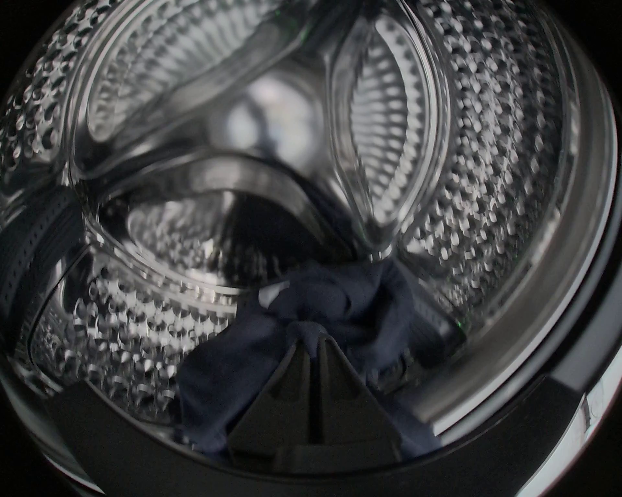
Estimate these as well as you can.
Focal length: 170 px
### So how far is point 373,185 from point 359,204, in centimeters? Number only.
3.4

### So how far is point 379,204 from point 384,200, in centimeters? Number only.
1.0

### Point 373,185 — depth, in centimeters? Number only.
20.3

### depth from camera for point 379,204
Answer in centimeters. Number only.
22.7

